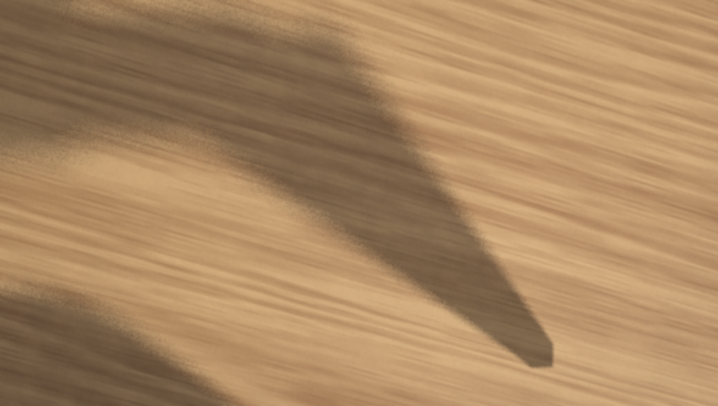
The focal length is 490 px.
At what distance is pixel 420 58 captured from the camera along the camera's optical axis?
0.10 meters

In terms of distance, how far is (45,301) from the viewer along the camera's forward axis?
96mm

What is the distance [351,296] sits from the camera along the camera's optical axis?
0.324 ft

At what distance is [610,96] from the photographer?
0.10 m

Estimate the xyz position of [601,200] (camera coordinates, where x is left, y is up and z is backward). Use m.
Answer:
(-0.049, 0.001, -0.099)

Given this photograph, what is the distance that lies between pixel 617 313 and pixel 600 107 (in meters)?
0.04

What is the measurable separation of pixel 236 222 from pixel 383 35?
4.7 cm

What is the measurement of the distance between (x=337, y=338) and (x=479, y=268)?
32 mm

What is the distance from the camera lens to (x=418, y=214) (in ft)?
0.32

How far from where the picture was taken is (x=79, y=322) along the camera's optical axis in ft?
0.32

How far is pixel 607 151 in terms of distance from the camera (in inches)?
3.87

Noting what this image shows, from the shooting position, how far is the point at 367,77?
9.5cm

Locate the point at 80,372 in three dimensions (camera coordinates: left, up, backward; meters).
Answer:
(0.056, -0.034, -0.098)

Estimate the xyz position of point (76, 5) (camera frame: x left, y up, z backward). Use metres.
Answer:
(0.053, 0.037, -0.092)

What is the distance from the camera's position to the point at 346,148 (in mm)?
96

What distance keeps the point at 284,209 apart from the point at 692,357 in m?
0.09

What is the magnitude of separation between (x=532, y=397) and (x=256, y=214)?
0.07m

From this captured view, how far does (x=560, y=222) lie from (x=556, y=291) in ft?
0.05
